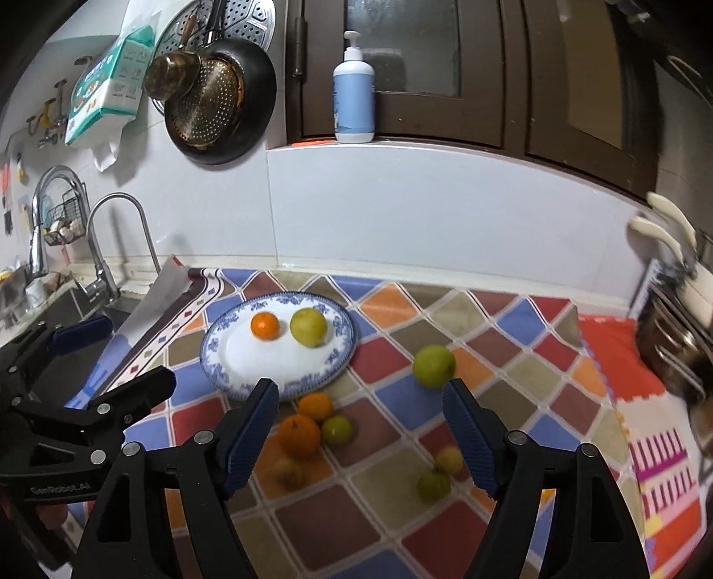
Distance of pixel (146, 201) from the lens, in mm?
approximately 432mm
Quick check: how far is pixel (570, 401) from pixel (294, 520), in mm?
approximately 342mm
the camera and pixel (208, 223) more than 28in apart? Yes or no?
no
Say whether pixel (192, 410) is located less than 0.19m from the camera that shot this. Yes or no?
no
